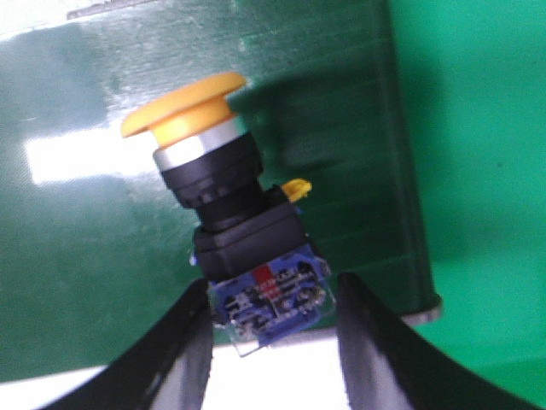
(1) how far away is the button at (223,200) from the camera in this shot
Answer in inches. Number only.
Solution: 4.3
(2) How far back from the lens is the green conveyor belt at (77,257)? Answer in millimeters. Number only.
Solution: 181
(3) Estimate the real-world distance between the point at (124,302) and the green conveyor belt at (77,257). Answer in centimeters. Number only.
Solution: 2.8
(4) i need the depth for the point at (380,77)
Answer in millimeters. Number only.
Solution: 166
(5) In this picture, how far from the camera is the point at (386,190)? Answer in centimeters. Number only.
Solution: 17.2
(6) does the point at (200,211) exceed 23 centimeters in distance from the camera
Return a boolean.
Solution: False
